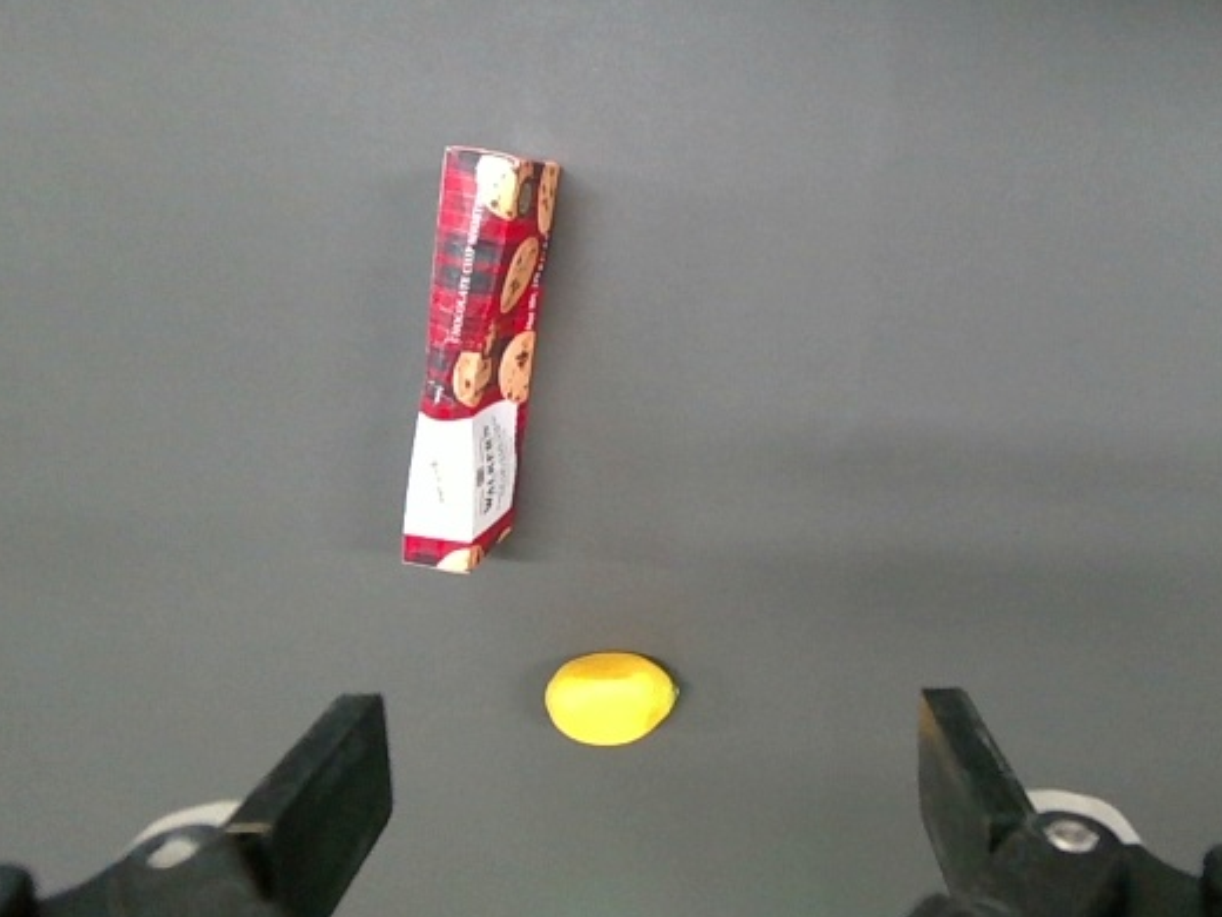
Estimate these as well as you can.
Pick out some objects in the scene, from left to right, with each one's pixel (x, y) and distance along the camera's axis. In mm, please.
red cookie box: [494, 210]; 464 mm
yellow lemon: [609, 697]; 568 mm

